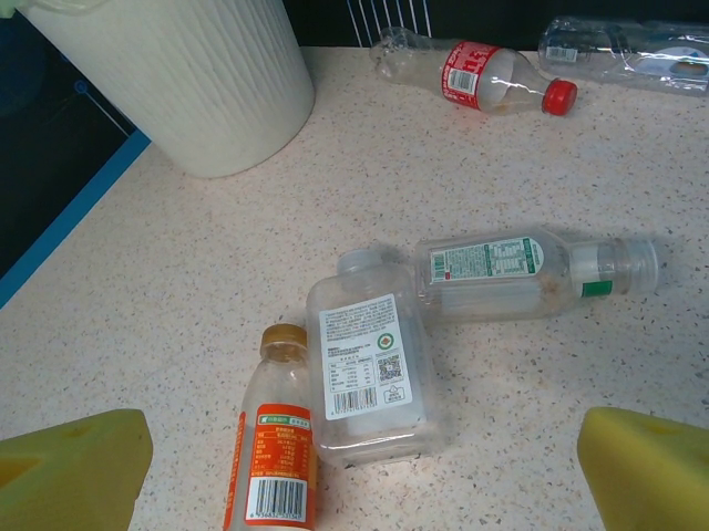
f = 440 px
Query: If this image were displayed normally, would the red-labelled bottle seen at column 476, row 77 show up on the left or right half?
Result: right
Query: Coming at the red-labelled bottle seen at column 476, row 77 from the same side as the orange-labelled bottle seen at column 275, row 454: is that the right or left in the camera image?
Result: left
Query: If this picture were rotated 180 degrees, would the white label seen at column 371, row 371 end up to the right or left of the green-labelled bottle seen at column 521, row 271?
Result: right
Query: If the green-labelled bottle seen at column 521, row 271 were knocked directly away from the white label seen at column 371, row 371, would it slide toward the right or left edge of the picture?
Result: right
